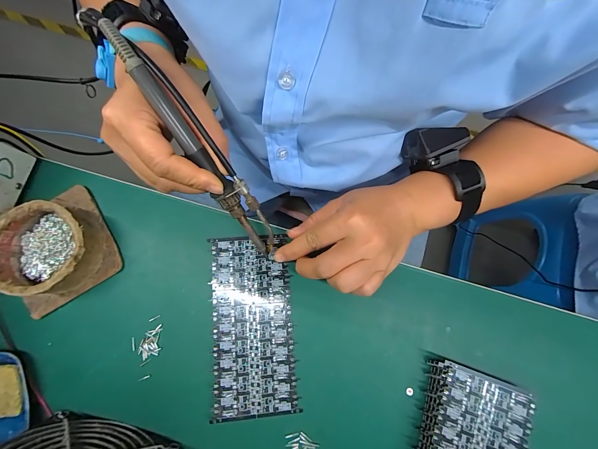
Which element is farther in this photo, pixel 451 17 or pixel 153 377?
pixel 153 377

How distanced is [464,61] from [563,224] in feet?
2.201

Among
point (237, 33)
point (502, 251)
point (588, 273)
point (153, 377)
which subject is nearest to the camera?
point (237, 33)

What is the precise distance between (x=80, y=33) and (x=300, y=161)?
1.554 meters

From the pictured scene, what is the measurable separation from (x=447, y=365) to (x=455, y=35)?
0.819ft

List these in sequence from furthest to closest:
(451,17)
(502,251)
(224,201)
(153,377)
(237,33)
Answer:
(502,251) > (153,377) > (224,201) > (237,33) > (451,17)

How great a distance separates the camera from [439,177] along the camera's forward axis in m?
0.268

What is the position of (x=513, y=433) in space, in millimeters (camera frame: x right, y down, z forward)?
(180, 175, 229)

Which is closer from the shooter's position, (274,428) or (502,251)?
(274,428)

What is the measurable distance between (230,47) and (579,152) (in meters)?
0.329

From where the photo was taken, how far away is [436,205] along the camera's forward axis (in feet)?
0.875

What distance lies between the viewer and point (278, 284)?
0.270m

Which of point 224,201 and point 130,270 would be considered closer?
point 224,201

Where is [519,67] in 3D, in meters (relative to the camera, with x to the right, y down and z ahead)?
(0.137, -0.098, 0.170)

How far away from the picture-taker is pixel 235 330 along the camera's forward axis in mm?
259

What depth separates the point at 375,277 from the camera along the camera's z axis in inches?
9.30

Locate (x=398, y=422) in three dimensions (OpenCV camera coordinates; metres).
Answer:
(0.091, 0.181, 0.249)

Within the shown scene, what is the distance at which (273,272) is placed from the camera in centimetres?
27.2

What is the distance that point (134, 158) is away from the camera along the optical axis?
20.3cm

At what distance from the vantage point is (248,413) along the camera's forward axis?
0.808ft

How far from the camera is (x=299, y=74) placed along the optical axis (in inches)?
7.35

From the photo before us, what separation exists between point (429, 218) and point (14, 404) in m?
0.418

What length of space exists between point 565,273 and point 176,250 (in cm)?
74.3
